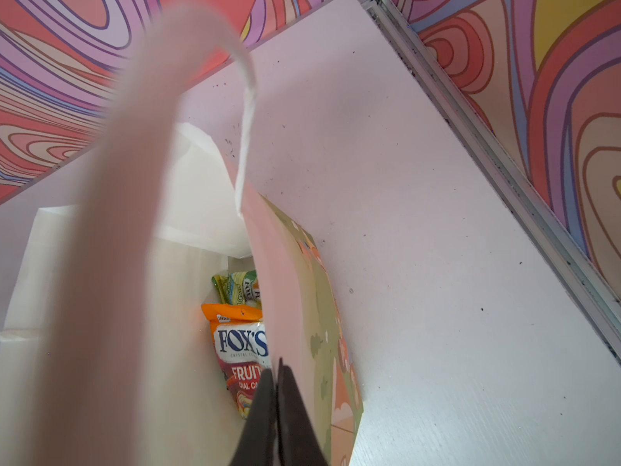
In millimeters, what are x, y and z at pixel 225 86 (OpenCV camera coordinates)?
(-165, -263, 478)

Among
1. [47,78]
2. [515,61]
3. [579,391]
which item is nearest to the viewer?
[579,391]

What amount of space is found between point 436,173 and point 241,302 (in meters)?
0.300

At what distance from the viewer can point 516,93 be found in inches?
14.29

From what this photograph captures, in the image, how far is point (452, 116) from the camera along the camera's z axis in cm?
41.3

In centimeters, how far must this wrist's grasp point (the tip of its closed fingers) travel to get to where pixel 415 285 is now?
29.1

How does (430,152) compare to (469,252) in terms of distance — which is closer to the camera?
(469,252)

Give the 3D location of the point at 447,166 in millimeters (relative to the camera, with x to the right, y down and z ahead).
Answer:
(178, -83, 378)

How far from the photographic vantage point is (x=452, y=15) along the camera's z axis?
40.1 cm

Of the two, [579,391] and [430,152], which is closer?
[579,391]

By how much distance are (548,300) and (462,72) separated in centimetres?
31.5

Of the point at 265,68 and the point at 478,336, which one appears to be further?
the point at 265,68

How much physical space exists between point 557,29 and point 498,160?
159mm

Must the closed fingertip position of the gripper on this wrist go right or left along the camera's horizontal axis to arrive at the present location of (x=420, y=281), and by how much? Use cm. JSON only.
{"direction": "right", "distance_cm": 14.8}

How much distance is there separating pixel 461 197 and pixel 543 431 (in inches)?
9.51

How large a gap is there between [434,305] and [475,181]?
0.159 m

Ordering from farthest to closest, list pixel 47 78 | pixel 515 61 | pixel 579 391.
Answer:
pixel 47 78 > pixel 515 61 > pixel 579 391

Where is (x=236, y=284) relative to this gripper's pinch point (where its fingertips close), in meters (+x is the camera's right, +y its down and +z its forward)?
(-0.070, 0.005, 0.194)

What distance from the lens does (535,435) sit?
0.299m

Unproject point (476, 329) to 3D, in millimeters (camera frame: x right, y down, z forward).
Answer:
(185, 102, 328)

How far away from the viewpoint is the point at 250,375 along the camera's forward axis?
0.238m

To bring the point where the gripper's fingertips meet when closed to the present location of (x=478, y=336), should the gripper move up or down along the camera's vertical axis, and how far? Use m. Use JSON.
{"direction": "down", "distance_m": 0.060}

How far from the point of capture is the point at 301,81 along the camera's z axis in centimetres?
45.1

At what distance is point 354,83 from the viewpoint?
0.433 metres

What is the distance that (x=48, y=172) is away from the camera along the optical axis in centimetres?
52.5

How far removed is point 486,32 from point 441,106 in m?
0.086

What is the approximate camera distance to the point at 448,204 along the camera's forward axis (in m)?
0.366
